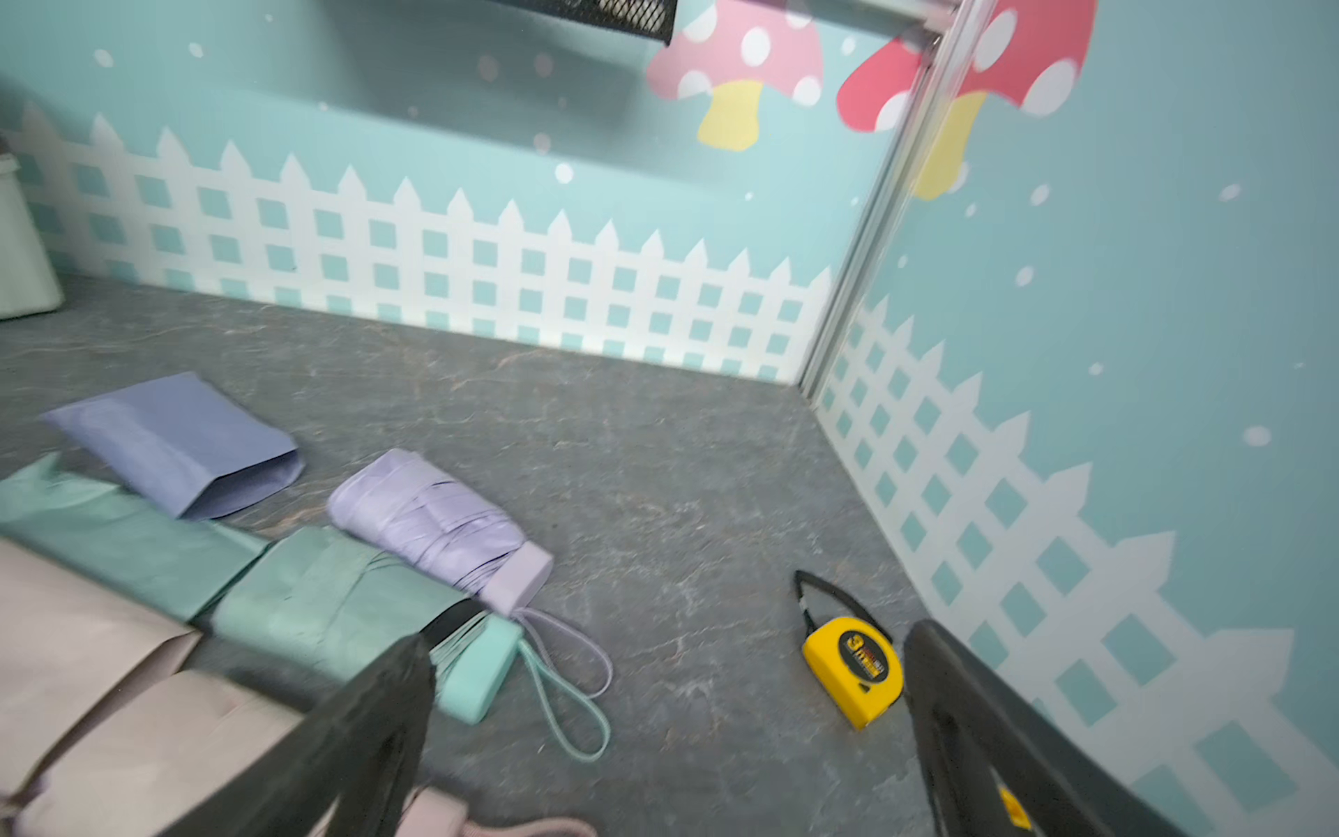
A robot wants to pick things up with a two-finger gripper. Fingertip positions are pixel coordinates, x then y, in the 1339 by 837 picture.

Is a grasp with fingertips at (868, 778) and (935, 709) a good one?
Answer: No

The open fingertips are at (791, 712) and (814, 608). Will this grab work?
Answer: No

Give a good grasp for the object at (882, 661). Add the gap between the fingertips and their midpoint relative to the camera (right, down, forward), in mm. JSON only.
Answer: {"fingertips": [[794, 679], [894, 667]], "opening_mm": 88, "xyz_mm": [136, 180, 340]}

